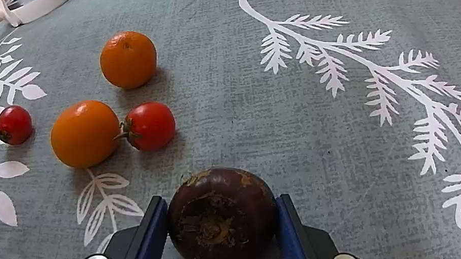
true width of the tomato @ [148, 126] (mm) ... 28
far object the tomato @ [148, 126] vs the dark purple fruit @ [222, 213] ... tomato
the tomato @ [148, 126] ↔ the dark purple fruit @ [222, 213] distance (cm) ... 7
